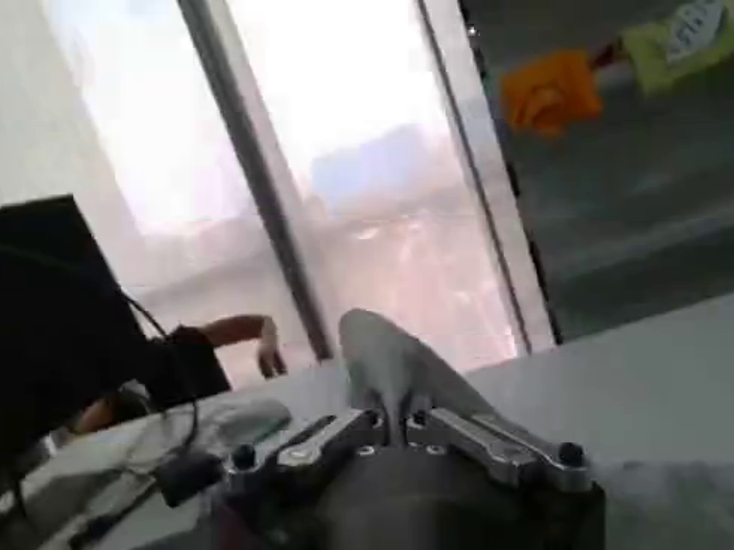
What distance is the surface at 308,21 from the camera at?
159.3 cm.
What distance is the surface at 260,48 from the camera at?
163.6 cm.
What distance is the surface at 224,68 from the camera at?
166.3 cm.
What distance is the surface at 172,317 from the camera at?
191.1 cm.
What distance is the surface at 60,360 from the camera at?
69.4 cm.
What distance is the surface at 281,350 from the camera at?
190.6 cm.
